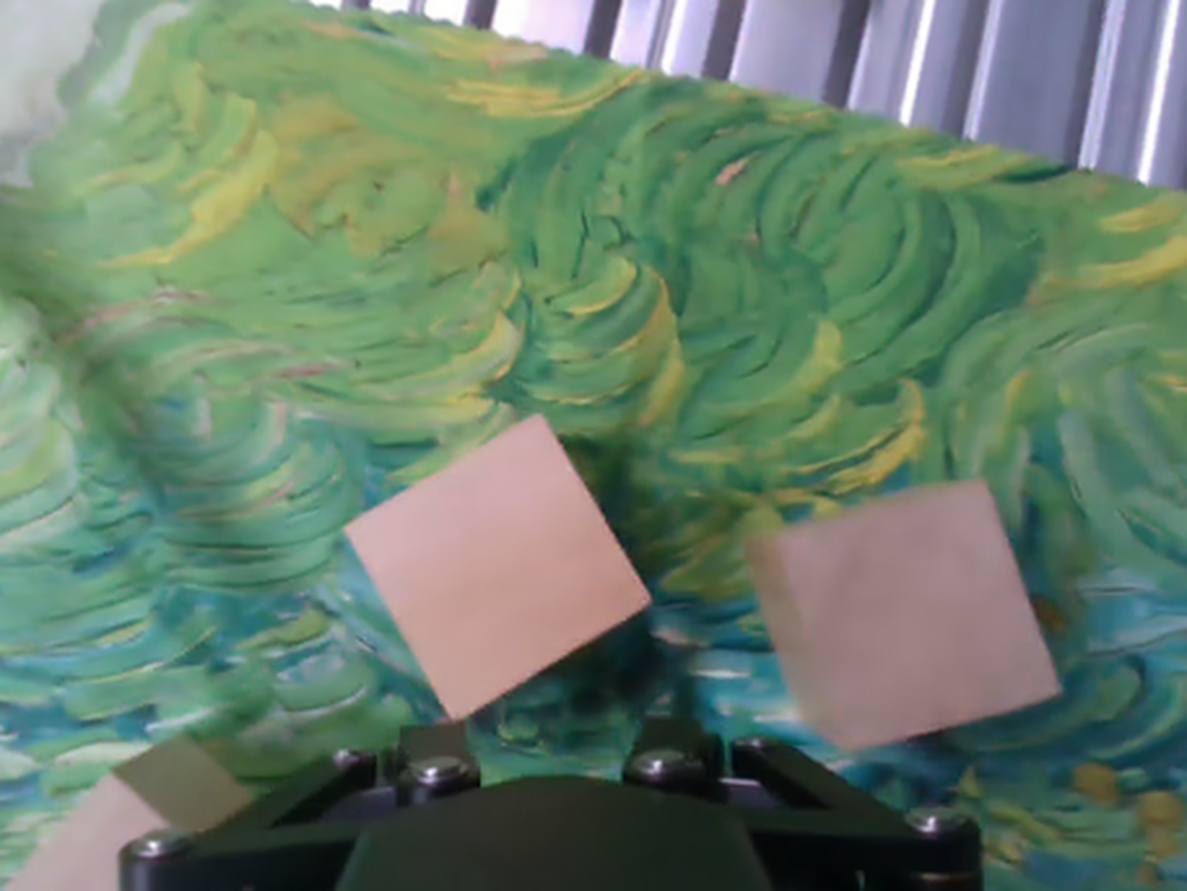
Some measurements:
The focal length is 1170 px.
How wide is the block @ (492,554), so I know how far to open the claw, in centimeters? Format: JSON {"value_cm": 5.9}
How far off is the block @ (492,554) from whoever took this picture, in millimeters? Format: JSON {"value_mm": 304}
